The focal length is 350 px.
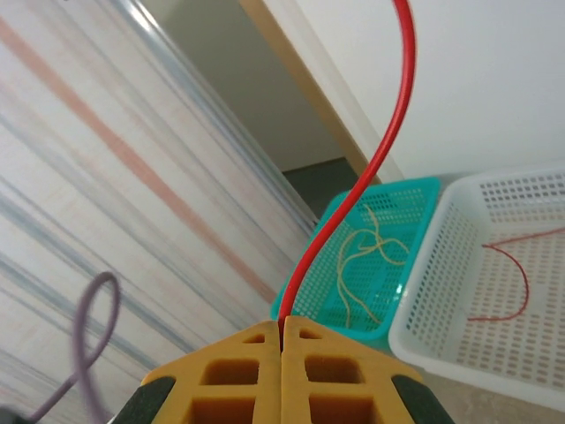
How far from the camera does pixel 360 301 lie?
2.238 ft

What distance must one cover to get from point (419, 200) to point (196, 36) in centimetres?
251.5

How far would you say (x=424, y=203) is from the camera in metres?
0.703

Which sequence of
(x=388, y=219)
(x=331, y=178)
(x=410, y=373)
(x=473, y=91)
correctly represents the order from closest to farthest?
(x=410, y=373) < (x=473, y=91) < (x=388, y=219) < (x=331, y=178)

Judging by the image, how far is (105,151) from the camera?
28.24 inches

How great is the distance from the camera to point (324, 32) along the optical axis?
0.669 m

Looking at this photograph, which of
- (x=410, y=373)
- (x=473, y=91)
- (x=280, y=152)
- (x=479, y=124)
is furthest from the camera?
(x=280, y=152)

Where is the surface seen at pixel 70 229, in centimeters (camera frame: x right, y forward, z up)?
(-40.6, 66.6, -3.7)

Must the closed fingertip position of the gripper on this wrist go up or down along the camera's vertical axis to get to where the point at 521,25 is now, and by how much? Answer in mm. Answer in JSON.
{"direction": "up", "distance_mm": 298}

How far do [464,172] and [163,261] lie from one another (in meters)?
0.686

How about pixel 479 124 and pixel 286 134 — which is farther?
pixel 286 134

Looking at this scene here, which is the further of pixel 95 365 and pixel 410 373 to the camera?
pixel 95 365

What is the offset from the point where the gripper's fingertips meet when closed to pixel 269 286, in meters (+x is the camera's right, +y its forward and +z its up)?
(-0.030, 0.862, -0.177)

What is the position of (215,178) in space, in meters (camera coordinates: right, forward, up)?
(-0.162, 0.876, 0.078)

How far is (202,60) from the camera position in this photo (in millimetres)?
2825

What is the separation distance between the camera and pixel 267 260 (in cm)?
95.7

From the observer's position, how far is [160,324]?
0.760m

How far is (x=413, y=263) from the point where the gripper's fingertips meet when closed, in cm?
49.6

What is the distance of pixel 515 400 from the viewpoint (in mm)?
424

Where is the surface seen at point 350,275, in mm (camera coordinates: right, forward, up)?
(152, 761, -143)

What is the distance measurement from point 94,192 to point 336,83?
1.806ft

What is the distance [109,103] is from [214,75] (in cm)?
235.6

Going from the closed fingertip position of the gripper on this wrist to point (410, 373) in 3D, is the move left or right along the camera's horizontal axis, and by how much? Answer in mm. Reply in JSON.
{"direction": "right", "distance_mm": 24}

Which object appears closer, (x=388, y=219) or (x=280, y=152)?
(x=388, y=219)

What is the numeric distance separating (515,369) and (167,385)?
526 millimetres

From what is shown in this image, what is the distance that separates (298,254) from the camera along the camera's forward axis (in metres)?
1.030

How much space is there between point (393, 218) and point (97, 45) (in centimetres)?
73.1
